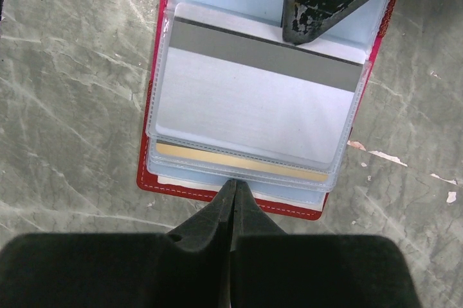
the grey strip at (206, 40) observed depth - 12.0 centimetres
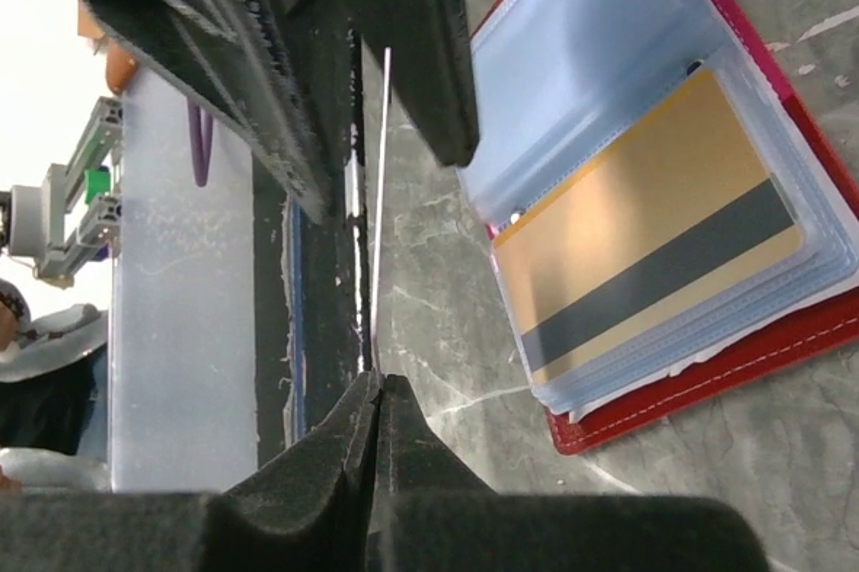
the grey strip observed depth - 14.6 centimetres
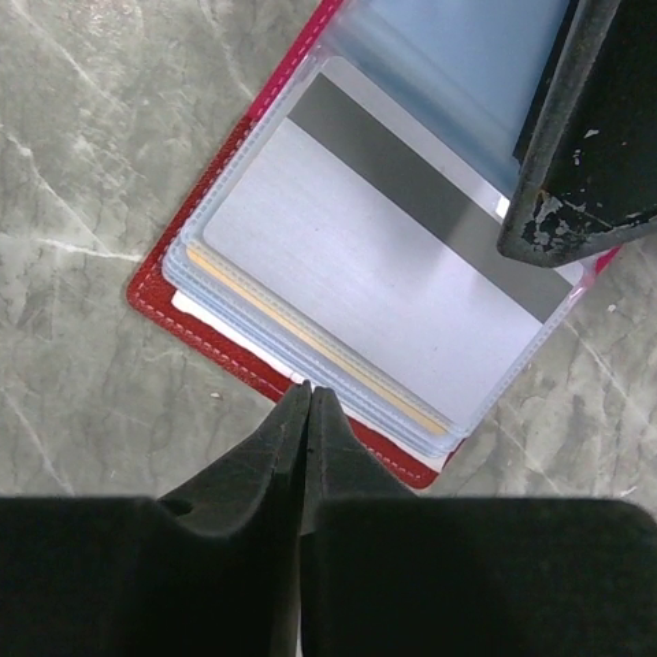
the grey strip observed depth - 13.9 centimetres
